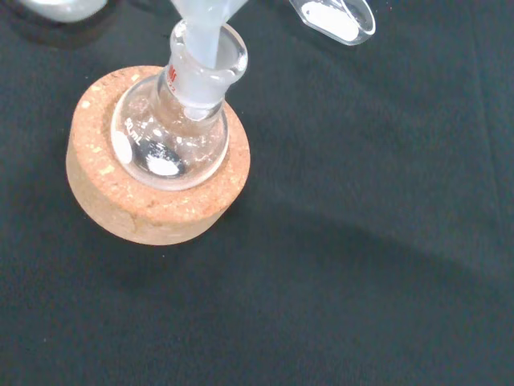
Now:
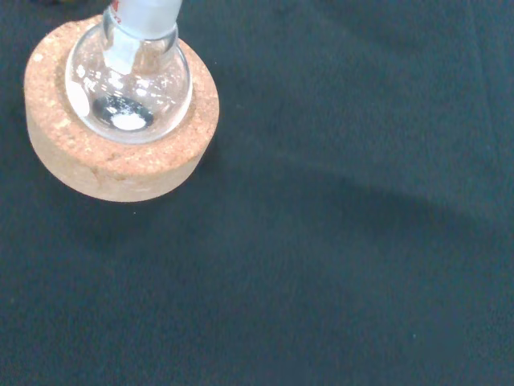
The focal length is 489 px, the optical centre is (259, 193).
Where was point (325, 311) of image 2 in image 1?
[339, 362]
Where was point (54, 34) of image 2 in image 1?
[101, 83]
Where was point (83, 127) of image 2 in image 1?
[125, 174]
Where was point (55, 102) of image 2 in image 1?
[100, 149]
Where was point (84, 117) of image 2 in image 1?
[126, 164]
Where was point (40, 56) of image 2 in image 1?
[87, 103]
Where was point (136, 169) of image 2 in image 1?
[174, 216]
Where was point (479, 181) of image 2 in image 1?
[484, 238]
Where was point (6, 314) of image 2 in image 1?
[38, 353]
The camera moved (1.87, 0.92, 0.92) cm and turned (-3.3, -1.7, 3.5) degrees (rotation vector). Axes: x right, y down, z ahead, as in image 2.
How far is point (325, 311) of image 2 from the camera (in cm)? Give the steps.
In image 1: (339, 362)
Lens distortion: small
Corrected for the turn = (339, 362) rotated by (3.3, 1.7, -3.5) degrees = (362, 326)
Shift in x = 362 - 325 = 37 px
Pixels from centre = 362 - 259 = 103 px
Depth = (focal length * move right - pixels from centre * move ahead) / shift = (489 * 1.87 - 103 * 0.92) / 37 = (914.43 - 94.76) / 37 = 819.67 / 37 = 22.2 cm
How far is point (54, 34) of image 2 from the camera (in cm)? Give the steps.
In image 1: (101, 83)
Lens distortion: small
Corrected for the turn = (101, 83) rotated by (3.3, 1.7, -3.5) degrees = (107, 64)
Shift in x = 107 - 54 = 53 px
Pixels from centre = 107 - 259 = -152 px
Depth = (focal length * move right - pixels from centre * move ahead) / shift = (489 * 1.87 - (-152) * 0.92) / 53 = (914.43 - (-139.84)) / 53 = 1054.27 / 53 = 19.9 cm
